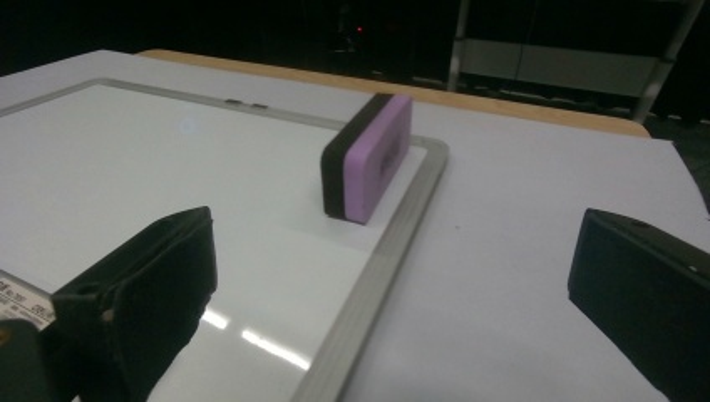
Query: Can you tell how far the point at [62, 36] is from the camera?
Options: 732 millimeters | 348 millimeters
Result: 732 millimeters
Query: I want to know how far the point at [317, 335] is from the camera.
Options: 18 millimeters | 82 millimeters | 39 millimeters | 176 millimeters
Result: 176 millimeters
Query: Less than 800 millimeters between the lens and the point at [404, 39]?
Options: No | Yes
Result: No
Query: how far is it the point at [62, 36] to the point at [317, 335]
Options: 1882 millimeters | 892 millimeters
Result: 892 millimeters
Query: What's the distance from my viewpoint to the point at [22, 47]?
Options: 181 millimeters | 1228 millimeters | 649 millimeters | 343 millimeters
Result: 649 millimeters
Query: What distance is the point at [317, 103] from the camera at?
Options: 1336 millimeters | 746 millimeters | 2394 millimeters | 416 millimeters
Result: 416 millimeters
